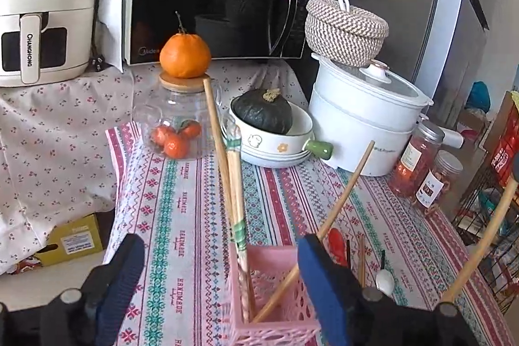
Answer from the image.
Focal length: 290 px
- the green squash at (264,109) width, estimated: 9.9cm
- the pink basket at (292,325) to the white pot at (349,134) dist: 36.9cm
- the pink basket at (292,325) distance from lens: 16.7cm
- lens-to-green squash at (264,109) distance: 43.6cm
